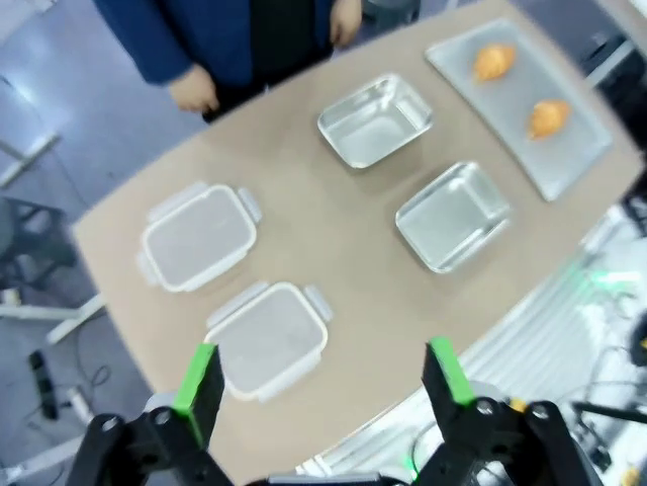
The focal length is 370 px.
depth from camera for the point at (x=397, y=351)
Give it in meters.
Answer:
0.581
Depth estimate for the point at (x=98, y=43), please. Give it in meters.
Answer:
1.719
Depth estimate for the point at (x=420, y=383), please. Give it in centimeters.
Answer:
57.2
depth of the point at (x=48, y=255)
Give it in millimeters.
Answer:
1306
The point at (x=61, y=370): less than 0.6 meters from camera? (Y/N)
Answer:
N
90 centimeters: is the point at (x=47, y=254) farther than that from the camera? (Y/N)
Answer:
Y
